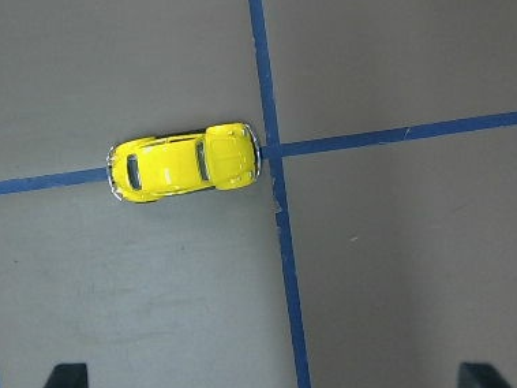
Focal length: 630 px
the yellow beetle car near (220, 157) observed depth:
44.9 centimeters
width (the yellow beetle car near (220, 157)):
4.1 centimeters
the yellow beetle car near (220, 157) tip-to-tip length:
11.4 centimeters
